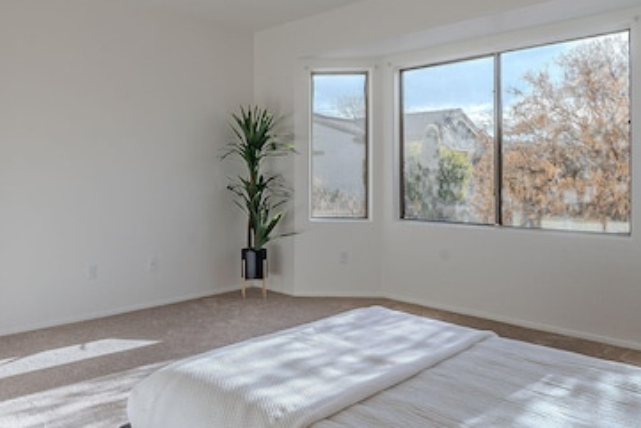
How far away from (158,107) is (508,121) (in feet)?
10.1

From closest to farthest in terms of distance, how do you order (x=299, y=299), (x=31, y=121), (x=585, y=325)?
(x=31, y=121) < (x=585, y=325) < (x=299, y=299)

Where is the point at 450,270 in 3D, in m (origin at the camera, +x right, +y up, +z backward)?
(1.11, -0.49, -5.04)

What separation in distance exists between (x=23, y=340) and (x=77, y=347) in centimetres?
46

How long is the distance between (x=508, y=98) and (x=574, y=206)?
1028mm

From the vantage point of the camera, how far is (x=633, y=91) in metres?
4.13

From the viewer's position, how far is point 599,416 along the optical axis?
1784mm

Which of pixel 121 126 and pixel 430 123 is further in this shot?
pixel 430 123

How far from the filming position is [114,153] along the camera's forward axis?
426 cm

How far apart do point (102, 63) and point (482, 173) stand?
3.46 m

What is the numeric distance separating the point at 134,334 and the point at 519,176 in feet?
11.1

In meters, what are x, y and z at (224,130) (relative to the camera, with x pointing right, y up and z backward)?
(-0.99, 0.85, -5.17)

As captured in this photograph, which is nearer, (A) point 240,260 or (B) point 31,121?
(B) point 31,121

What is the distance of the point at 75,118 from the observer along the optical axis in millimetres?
3952

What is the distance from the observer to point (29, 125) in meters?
3.67

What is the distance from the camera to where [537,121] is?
4635 mm

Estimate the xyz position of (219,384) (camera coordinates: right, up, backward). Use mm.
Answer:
(-346, -565, -1758)

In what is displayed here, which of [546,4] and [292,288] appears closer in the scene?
[546,4]

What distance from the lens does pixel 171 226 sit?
477 cm

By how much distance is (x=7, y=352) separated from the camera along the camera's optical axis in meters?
3.28

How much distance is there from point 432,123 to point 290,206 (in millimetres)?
1579

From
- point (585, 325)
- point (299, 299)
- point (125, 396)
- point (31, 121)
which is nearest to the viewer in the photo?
point (125, 396)

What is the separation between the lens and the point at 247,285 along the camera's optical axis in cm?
526
